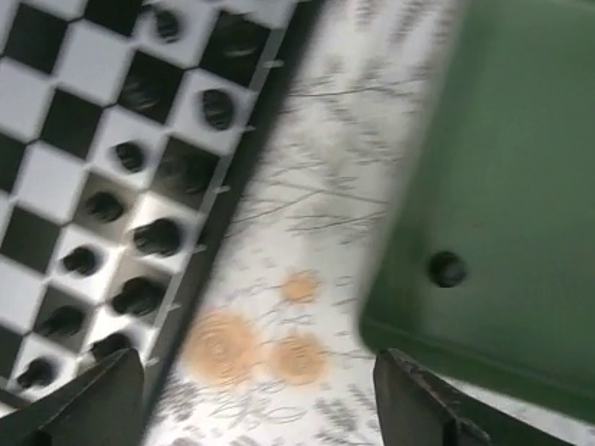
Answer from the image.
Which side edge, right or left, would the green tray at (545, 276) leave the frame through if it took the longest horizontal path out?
left

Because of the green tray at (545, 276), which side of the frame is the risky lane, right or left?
right

